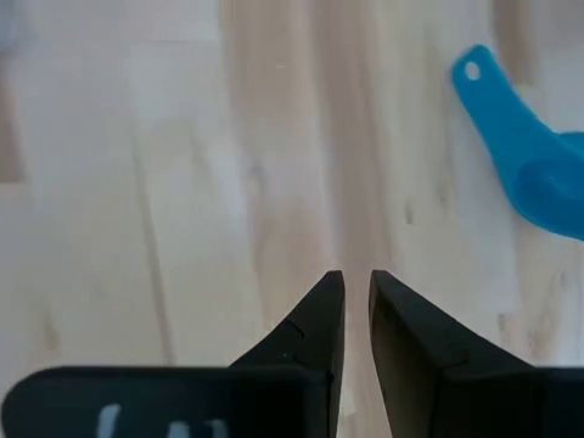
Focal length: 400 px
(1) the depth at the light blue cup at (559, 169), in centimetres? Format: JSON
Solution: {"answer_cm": 21.4}
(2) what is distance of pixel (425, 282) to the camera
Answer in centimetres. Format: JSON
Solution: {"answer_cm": 23.1}
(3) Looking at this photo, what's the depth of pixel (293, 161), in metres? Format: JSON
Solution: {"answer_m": 0.204}
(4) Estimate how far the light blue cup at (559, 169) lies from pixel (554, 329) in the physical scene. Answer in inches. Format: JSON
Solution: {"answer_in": 4.9}
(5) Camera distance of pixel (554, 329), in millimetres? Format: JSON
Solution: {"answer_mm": 267}
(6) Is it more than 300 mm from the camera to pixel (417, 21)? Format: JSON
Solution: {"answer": false}
